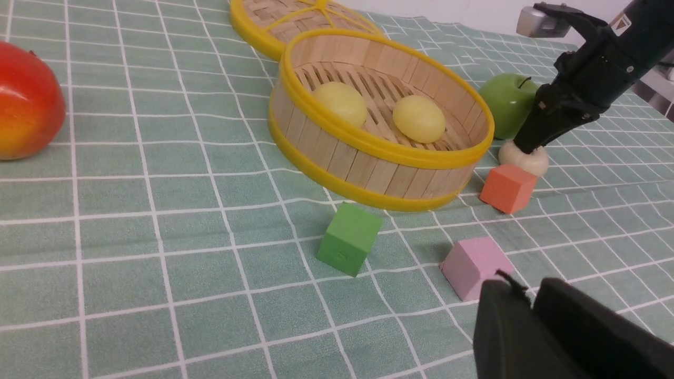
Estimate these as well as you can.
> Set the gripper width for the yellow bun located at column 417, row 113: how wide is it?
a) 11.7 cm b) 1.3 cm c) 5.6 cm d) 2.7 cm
c
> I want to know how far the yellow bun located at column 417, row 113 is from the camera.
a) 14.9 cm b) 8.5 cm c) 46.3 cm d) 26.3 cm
c
